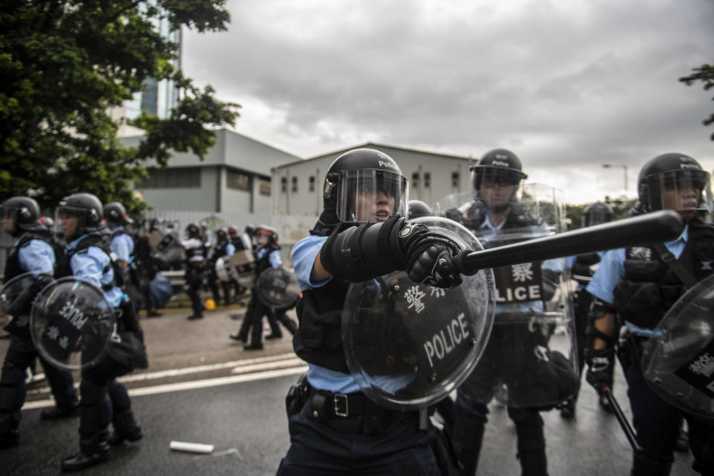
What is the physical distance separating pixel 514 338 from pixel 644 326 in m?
0.71

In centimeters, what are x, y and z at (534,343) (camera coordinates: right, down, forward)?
(112, 67, 262)

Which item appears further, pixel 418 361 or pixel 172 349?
pixel 172 349

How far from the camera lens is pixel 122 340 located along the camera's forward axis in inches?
132

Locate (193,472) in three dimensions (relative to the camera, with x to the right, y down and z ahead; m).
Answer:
(-1.23, 1.77, 3.12)

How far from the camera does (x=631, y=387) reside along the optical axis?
237 centimetres

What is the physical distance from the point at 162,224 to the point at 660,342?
13589 millimetres

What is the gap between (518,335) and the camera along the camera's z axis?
263 cm

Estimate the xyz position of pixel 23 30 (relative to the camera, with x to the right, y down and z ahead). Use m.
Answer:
(-2.13, -1.32, 2.64)

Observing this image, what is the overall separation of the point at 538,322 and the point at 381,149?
22.1 meters

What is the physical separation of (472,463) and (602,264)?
1554mm

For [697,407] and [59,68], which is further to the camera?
[59,68]

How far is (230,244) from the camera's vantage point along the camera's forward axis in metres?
10.3

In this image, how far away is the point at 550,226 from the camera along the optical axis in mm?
2830

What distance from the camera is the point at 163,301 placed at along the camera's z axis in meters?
9.67

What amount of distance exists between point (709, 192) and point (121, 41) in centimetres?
799

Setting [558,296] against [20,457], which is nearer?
[558,296]

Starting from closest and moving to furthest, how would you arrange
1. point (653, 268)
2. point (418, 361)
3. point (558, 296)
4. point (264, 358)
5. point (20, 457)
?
point (418, 361), point (653, 268), point (558, 296), point (20, 457), point (264, 358)

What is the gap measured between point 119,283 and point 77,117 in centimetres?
565

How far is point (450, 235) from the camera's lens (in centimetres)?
127

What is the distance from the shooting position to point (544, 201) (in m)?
2.83

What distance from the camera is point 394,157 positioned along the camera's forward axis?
24453 mm

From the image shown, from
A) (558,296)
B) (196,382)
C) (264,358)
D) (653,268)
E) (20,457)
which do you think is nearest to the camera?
(653,268)
